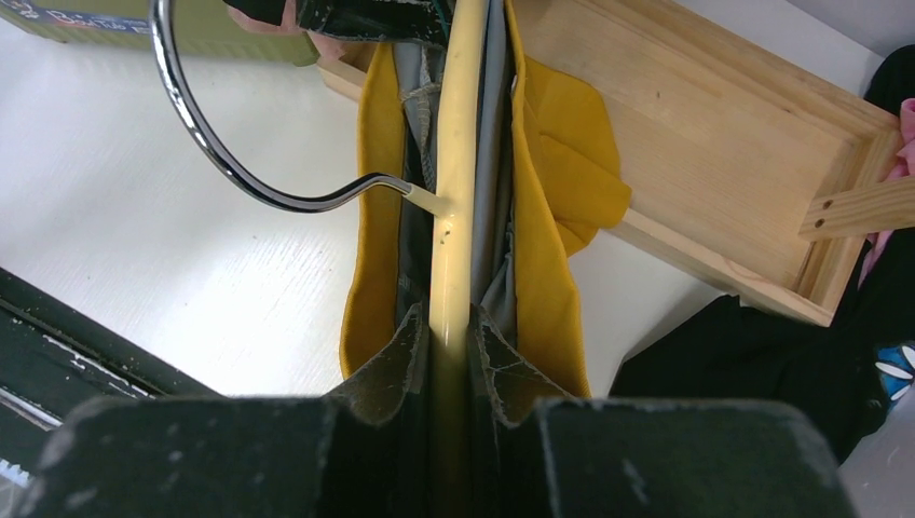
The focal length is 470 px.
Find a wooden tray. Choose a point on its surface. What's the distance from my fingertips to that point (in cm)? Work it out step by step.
Where the fingertips would meet: pixel (450, 313), depth ~ 15.0 cm
Wooden tray: pixel (748, 140), depth ~ 51.5 cm
Forward = object depth - fingertip depth = 51.5 - 15.0 = 36.5 cm
Right of the fingertips ~ 32.8 cm
Down from the fingertips ~ -15.0 cm
Distance = sqrt(forward**2 + right**2 + down**2) = sqrt(36.5**2 + 32.8**2 + (-15.0)**2) = 51.3 cm
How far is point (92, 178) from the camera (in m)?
0.474
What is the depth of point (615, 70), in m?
0.515
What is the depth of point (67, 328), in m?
0.459
